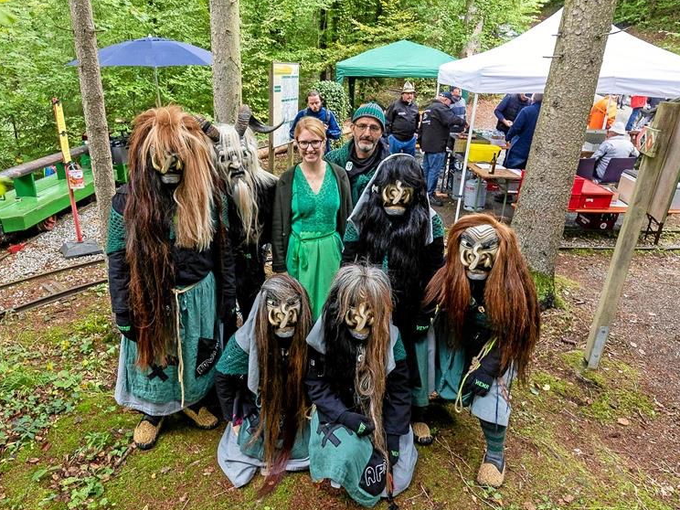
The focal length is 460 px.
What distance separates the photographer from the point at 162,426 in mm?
3105

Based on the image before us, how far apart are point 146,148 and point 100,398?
1.97 meters

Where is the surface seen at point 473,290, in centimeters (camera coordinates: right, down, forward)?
(79, 20, 281)

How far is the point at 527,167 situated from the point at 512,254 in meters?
2.14

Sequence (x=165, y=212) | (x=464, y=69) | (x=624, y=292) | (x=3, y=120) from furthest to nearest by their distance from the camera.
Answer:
(x=3, y=120) → (x=464, y=69) → (x=624, y=292) → (x=165, y=212)

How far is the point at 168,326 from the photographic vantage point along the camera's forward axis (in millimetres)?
2768

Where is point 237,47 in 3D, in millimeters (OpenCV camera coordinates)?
(-931, -1866, 4028)

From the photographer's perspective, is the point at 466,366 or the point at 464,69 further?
the point at 464,69

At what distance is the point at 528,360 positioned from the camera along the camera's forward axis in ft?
9.48

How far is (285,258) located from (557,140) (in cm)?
269

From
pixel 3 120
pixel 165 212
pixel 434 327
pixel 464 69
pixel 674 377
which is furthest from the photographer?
pixel 3 120

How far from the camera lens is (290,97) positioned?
6.99 meters

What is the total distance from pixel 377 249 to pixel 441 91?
12.1m

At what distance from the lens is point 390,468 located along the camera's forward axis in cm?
269

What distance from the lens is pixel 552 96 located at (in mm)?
4170

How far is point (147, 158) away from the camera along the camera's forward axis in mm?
2436

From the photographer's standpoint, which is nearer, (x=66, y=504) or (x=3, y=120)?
(x=66, y=504)

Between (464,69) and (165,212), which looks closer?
(165,212)

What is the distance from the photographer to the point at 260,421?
9.18 feet

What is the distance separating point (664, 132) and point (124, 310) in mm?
3806

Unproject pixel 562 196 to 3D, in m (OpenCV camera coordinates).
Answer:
(2.01, -0.55, 4.33)

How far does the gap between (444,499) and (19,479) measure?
249 centimetres

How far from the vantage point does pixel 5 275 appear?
537 centimetres
